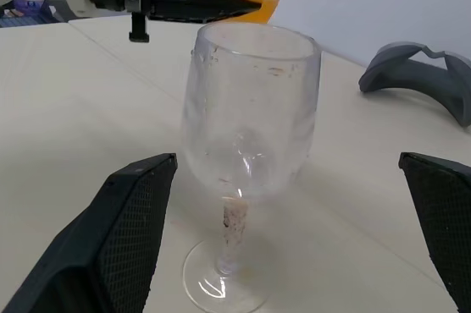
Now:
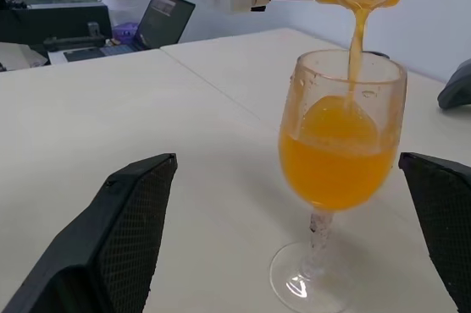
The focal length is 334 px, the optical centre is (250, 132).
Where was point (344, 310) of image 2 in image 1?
[260, 307]
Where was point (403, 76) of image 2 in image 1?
[317, 53]
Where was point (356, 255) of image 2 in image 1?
[275, 245]
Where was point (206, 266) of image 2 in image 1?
hidden
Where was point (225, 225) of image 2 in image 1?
hidden
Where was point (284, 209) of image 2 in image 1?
[201, 200]
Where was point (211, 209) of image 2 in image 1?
hidden
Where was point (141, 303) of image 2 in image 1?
on the gripper
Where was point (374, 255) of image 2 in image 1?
[294, 244]
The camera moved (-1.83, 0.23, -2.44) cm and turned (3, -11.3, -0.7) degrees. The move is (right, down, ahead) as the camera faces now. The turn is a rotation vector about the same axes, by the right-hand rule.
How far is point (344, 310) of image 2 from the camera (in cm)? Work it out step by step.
In image 1: (260, 307)
Lens distortion: small
With the camera's turn undone = (260, 307) rotated by (-3, 11.3, 0.7) degrees = (326, 335)
Disparity in y = 335 - 310 = 25 px
Pixels from centre = 335 - 132 = 203 px
Depth = (focal length × move down - pixels from centre × move ahead) / disparity = (334 × 0.23 - 203 × (-2.44)) / 25 = (76.82 - (-495.32)) / 25 = 572.14 / 25 = 22.9 cm
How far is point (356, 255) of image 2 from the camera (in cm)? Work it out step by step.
In image 1: (275, 245)
Lens distortion: small
With the camera's turn undone = (275, 245) rotated by (-3, 11.3, 0.7) degrees = (343, 270)
Disparity in y = 270 - 255 = 15 px
Pixels from centre = 270 - 132 = 138 px
Depth = (focal length × move down - pixels from centre × move ahead) / disparity = (334 × 0.23 - 138 × (-2.44)) / 15 = (76.82 - (-336.72)) / 15 = 413.54 / 15 = 27.6 cm
